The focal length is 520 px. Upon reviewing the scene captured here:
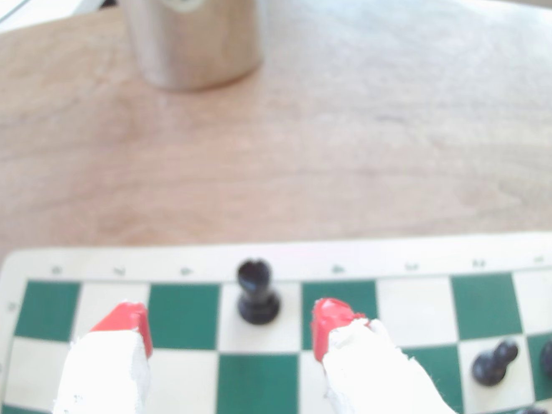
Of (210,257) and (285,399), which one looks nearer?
(285,399)

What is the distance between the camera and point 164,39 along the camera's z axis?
32.0cm

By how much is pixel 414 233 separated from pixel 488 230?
4.4cm

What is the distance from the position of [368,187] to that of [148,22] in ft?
0.579

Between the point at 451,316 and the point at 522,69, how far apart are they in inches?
9.20

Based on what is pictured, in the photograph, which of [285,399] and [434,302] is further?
[434,302]

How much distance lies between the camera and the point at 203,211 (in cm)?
28.2

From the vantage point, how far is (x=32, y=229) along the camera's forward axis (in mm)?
280

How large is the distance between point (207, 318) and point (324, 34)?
25.1 centimetres

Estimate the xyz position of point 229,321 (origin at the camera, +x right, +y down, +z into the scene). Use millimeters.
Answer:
(-22, 54, 238)

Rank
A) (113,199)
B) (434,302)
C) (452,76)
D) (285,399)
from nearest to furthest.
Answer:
(285,399) → (434,302) → (113,199) → (452,76)

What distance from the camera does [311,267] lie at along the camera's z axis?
25.6cm

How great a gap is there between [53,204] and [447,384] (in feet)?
0.801

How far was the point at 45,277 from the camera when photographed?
0.846 feet

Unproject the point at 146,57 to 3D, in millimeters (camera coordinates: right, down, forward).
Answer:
(-90, -104, 337)

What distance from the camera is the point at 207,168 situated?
0.303 m

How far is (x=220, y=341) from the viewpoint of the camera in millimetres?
232

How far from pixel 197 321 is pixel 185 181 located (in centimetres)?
9.2

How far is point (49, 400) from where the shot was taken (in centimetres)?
21.2

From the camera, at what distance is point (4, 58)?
41.3cm

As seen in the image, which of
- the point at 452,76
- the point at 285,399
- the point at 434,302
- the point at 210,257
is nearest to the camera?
the point at 285,399

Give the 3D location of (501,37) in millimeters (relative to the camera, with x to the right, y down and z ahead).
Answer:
(196, -148, 385)

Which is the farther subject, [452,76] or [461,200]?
[452,76]
